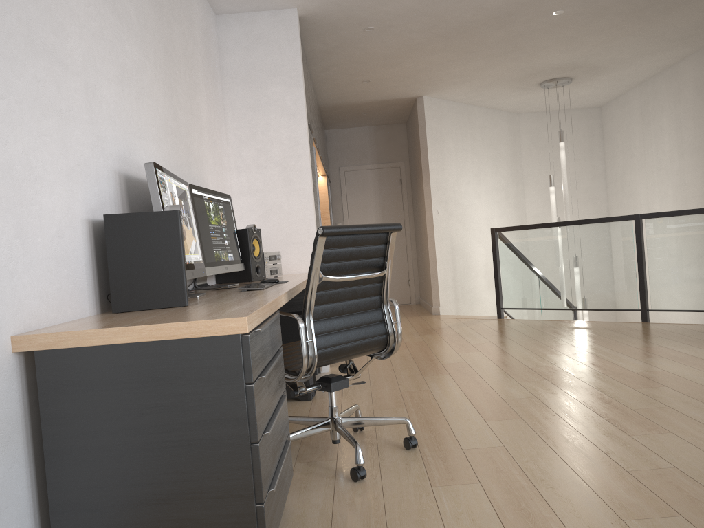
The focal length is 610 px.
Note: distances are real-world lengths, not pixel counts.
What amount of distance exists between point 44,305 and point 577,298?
5.38 metres

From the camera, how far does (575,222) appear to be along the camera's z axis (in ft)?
19.8

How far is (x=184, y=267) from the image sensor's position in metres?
2.06

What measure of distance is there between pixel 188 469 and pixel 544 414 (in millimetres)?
2032

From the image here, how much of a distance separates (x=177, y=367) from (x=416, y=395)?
230 centimetres

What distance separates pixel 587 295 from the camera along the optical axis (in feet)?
19.7

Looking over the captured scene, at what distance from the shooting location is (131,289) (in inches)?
79.4

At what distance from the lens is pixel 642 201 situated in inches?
315

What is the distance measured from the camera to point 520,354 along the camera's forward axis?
461 centimetres

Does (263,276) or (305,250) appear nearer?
(263,276)

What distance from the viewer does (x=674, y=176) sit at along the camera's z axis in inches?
282

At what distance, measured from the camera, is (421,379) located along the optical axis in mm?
4023

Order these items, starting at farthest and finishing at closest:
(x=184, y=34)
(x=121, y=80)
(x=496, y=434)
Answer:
(x=184, y=34), (x=496, y=434), (x=121, y=80)

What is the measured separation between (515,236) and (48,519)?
5611mm

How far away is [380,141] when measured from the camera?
357 inches

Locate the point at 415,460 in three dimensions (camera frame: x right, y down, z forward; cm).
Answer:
(26, 82, 253)

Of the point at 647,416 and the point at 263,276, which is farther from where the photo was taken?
the point at 263,276

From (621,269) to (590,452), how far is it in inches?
147

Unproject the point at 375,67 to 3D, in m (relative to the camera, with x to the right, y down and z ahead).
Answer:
(0.23, -1.98, 6.13)

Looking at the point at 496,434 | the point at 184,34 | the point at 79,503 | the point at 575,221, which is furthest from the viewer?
the point at 575,221

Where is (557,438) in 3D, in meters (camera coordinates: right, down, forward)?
(0.90, 0.76, 2.66)

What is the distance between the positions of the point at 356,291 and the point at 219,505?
1193 millimetres

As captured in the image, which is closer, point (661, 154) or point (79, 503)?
point (79, 503)
